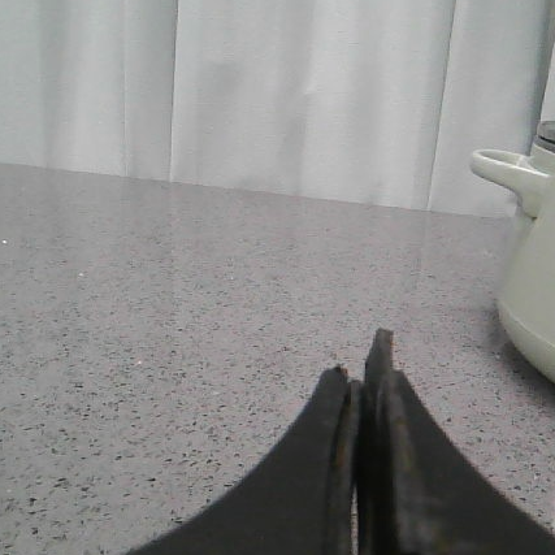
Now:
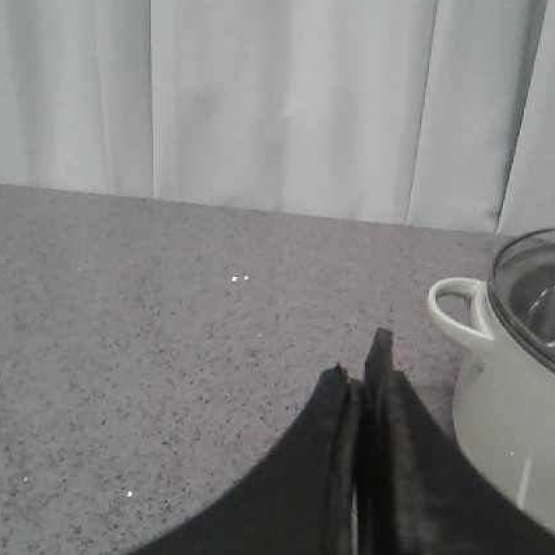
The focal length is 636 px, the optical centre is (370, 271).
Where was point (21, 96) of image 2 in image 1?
[45, 73]
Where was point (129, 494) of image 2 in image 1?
[142, 362]
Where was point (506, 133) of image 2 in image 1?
[527, 111]
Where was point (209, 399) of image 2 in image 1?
[230, 305]
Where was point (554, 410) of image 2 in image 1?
out of view
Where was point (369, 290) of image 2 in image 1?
[394, 247]
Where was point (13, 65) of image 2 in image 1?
[40, 41]
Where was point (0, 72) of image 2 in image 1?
[27, 48]
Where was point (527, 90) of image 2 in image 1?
[547, 67]
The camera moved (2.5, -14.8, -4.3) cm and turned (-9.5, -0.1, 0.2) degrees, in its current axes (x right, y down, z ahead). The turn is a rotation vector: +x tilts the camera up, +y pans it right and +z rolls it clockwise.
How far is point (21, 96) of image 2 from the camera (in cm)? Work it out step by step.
Same point in image 1: (45, 73)
Lens distortion: small
Corrected for the turn = (45, 73) rotated by (9.5, 0.1, -0.2) degrees = (23, -49)
Disparity in y = -49 - 96 = -145 px
Pixels from centre = -49 - 271 = -320 px
Depth = (focal length · move down - pixels from centre · move ahead) / disparity = (636 · (-14.8) - (-320) · (-4.3)) / (-145) = (-9412.8 - 1376) / (-145) = -10788.8 / (-145) = 74.4 cm
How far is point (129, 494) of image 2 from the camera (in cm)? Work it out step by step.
Same point in image 1: (142, 362)
Lens distortion: small
Corrected for the turn = (142, 362) rotated by (9.5, 0.1, -0.2) degrees = (146, 257)
Disparity in y = 257 - 494 = -237 px
Pixels from centre = 257 - 271 = -14 px
Depth = (focal length · move down - pixels from centre · move ahead) / disparity = (636 · (-14.8) - (-14) · (-4.3)) / (-237) = (-9412.8 - 60.2) / (-237) = -9473 / (-237) = 40.0 cm
